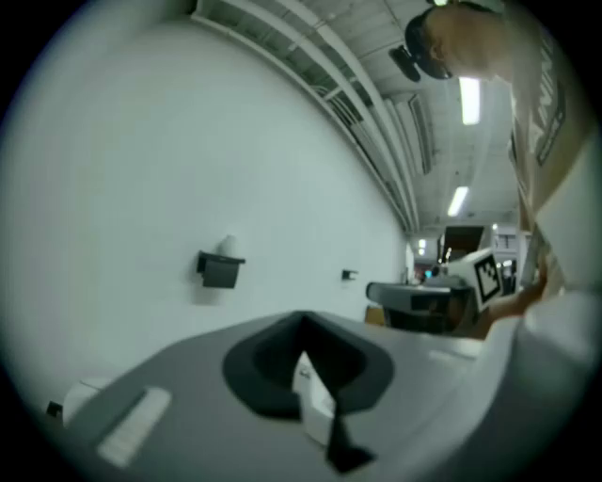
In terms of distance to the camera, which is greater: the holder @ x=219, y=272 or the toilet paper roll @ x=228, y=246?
the toilet paper roll

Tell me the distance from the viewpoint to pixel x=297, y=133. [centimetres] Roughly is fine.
88 centimetres

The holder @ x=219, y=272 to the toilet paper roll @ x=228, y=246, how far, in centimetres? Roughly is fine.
13 centimetres

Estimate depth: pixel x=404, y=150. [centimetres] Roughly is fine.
134 centimetres

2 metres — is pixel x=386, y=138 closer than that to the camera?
yes

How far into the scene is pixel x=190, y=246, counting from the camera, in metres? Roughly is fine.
0.48 metres

